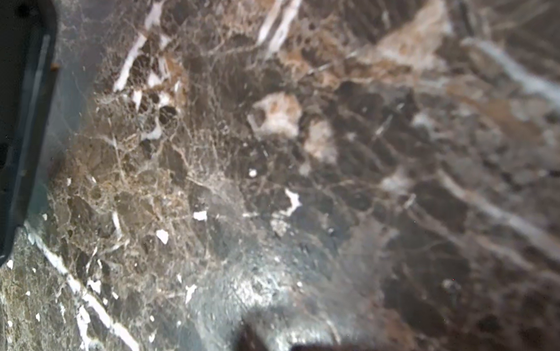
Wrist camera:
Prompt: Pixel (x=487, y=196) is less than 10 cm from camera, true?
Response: yep

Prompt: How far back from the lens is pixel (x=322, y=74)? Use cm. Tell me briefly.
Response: 9.4 cm or so.

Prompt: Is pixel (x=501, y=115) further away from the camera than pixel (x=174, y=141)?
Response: nope

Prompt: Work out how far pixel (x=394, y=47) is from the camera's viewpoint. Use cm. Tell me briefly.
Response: 8.7 cm from the camera.

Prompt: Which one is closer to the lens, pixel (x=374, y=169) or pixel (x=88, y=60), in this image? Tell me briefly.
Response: Pixel (x=374, y=169).

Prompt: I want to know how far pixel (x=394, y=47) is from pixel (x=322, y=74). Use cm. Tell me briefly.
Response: Close to 1.7 cm.

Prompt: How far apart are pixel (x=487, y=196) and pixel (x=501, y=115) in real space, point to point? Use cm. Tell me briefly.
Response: 1.5 cm

